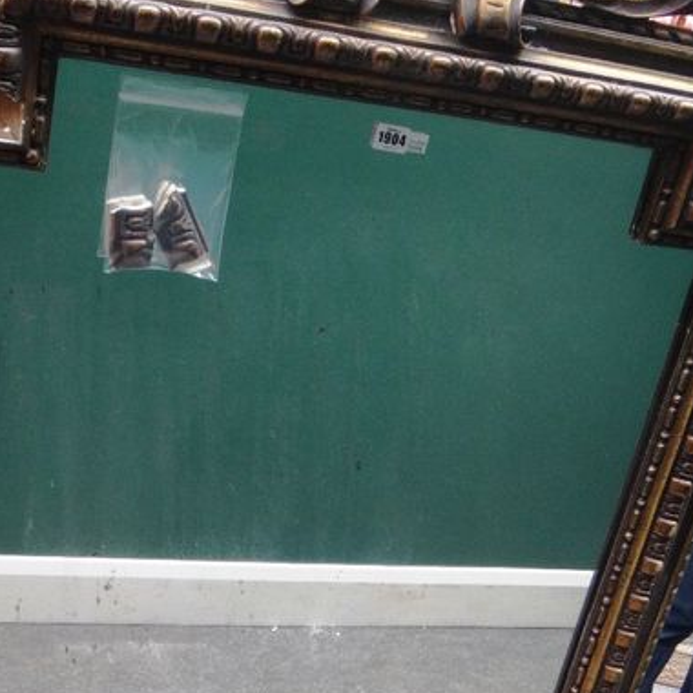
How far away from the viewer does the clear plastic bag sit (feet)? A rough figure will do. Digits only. 5
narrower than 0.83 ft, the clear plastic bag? yes
